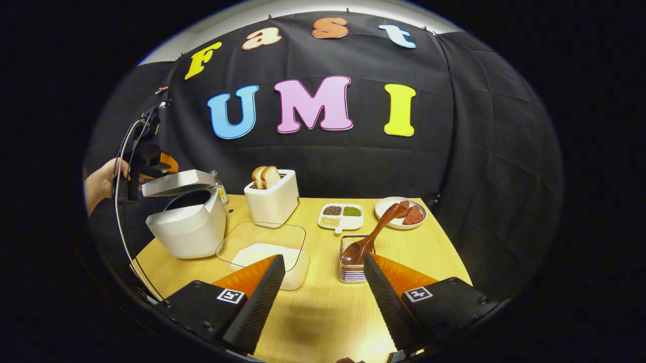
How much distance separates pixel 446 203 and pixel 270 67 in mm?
1309

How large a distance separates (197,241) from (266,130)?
62.2 cm

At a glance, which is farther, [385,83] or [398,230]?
[385,83]

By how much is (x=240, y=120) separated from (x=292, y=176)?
1.482 ft

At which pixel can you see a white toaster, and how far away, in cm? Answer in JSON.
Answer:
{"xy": [272, 199], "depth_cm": 49.8}

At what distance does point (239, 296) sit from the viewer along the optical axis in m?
0.060

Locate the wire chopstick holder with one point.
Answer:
(353, 267)

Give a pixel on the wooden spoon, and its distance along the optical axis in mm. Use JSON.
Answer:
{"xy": [374, 234], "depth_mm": 323}

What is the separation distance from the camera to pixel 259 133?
72.0 cm

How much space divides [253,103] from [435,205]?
1.259m

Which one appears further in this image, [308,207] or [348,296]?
[308,207]

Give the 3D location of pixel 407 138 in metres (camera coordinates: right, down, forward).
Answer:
(0.420, -0.267, 0.711)

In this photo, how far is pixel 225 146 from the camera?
741 mm

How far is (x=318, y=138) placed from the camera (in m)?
0.731

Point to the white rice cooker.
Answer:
(186, 227)

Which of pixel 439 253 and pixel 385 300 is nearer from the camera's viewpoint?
pixel 385 300

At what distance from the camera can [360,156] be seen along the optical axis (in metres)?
0.761

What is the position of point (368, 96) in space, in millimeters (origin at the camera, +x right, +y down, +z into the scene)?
(211, -471, 635)

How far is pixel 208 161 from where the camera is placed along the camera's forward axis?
30.22 inches

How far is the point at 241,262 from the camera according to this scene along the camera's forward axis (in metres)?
0.362

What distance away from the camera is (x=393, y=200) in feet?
2.085
